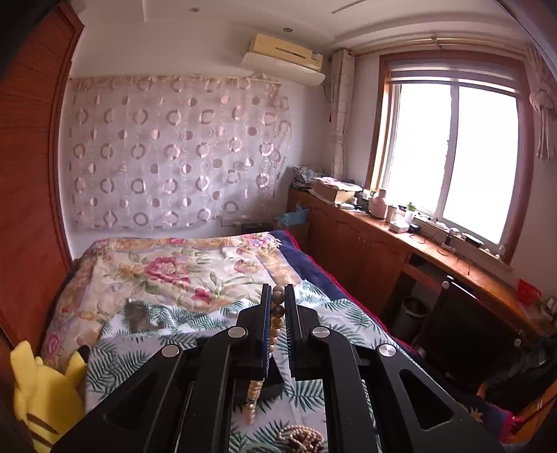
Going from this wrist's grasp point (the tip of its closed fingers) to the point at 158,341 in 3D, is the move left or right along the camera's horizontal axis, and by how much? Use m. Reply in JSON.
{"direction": "left", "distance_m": 0.254}

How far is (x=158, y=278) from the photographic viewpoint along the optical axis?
96.7 centimetres

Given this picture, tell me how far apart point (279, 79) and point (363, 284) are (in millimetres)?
2157

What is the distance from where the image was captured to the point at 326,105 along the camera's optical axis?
84.87 inches

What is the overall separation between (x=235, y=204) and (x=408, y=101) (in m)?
2.079

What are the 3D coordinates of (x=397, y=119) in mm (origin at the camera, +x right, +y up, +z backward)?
(1168, 1155, -1625)

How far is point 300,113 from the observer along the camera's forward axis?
2071 mm

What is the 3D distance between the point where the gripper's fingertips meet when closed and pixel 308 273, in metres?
1.127

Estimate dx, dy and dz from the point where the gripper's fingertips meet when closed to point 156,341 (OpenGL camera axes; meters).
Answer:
(-0.257, -0.187, -0.232)

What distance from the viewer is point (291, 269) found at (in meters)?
1.261

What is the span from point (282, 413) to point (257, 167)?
6.942 ft

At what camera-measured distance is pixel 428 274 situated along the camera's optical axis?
1.076 meters

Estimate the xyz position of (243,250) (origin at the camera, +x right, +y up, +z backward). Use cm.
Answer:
(-22.6, -8.7, -138.9)

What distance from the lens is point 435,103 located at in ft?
3.989

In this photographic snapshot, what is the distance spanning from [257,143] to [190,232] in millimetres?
1138

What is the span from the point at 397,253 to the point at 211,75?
86.04 inches

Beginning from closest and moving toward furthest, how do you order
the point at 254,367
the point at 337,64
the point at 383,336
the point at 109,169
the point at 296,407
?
the point at 254,367 < the point at 296,407 < the point at 383,336 < the point at 109,169 < the point at 337,64

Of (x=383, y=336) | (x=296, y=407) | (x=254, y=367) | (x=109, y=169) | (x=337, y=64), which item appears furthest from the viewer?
(x=337, y=64)

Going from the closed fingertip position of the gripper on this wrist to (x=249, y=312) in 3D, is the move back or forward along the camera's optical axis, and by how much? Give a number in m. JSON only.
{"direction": "back", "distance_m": 0.034}

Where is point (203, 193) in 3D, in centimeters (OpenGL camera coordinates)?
(-73.5, 43.3, -198.3)

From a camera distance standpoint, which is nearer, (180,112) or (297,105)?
(180,112)

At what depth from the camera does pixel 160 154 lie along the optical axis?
5.344 feet

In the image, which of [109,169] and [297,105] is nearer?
[109,169]

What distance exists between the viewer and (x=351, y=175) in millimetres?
2106

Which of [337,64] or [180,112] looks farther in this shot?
[337,64]

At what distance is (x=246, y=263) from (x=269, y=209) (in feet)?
3.991

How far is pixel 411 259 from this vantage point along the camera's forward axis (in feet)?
4.003
